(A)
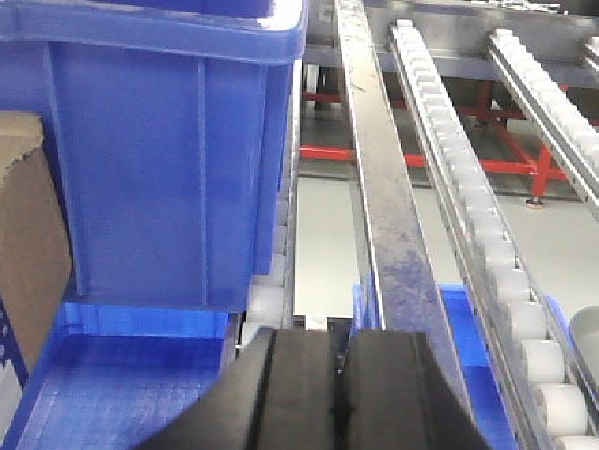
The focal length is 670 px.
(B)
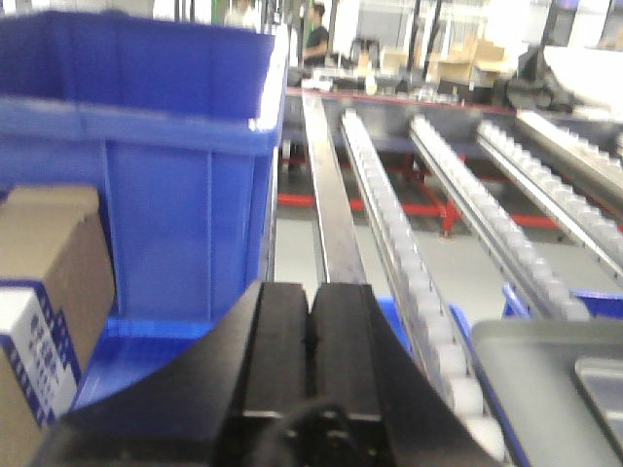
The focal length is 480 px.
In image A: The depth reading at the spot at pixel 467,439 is 3.4 inches.
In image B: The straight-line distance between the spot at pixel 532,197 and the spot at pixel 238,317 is 31.2 inches.
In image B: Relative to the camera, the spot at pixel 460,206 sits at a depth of 28.5 inches.
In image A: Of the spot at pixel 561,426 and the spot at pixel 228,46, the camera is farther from the spot at pixel 561,426.
